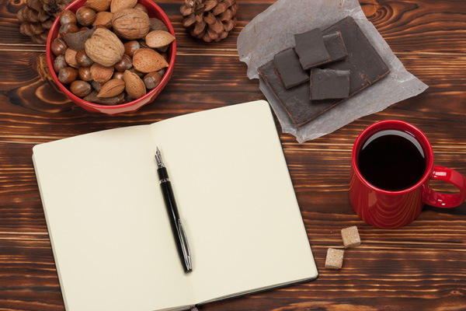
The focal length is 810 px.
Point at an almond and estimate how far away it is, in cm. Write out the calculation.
Location: (148, 61)
Opposite edges: (133, 57), (168, 64)
Span in the image = √((168 - 133)² + (64 - 57)²) = 36 px
True span ≈ 3.8 cm
Distance = focal length × true span / span in the image = 810 × 3.8 / 36 = 85.5 cm
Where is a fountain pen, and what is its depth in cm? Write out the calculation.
Location: (174, 214)
Opposite edges: (157, 147), (188, 271)
Span in the image = √((188 - 157)² + (271 - 147)²) = 128 px
True span ≈ 13.6 cm
Distance = focal length × true span / span in the image = 810 × 13.6 / 128 = 86.1 cm
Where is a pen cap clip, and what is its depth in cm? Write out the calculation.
Location: (185, 246)
Opposite edges: (179, 219), (189, 270)
Span in the image = √((189 - 179)² + (270 - 219)²) = 52 px
True span ≈ 5.5 cm
Distance = focal length × true span / span in the image = 810 × 5.5 / 52 = 85.7 cm
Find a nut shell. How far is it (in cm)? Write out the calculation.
Location: (104, 47)
Opposite edges: (91, 36), (120, 60)
Span in the image = √((120 - 91)² + (60 - 36)²) = 38 px
True span ≈ 3.9 cm
Distance = focal length × true span / span in the image = 810 × 3.9 / 38 = 83.1 cm
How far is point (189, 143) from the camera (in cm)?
89.2
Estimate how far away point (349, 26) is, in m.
0.923
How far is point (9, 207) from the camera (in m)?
0.898
